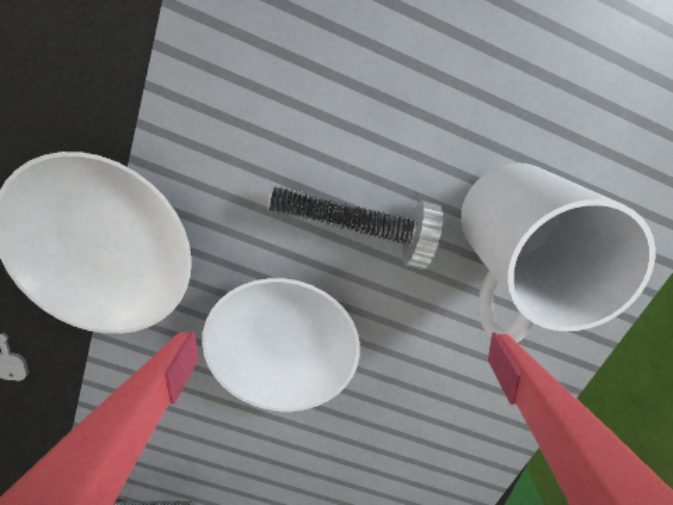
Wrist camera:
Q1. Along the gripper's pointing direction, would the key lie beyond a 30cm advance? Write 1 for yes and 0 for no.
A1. 0

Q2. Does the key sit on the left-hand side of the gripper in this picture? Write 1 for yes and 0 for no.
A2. 1

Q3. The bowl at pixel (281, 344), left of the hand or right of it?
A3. Left

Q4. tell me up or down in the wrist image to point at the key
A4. Down

